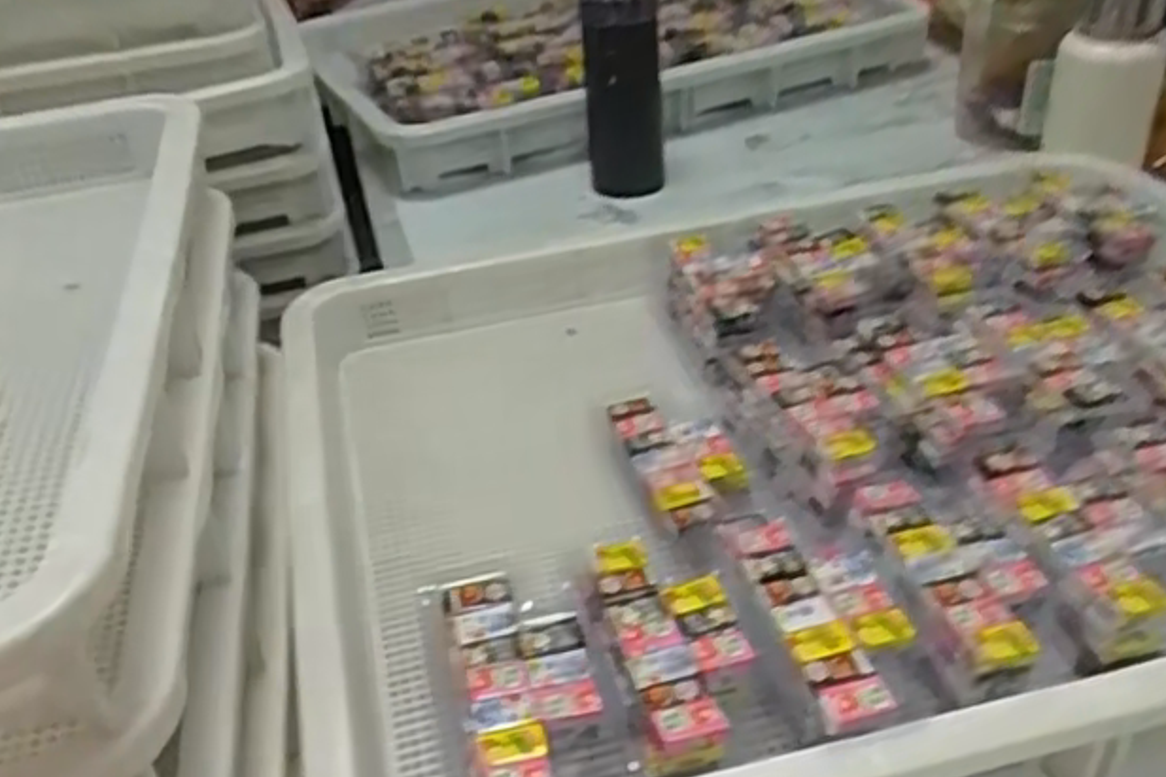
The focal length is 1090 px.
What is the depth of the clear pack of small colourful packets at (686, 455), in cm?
60.1
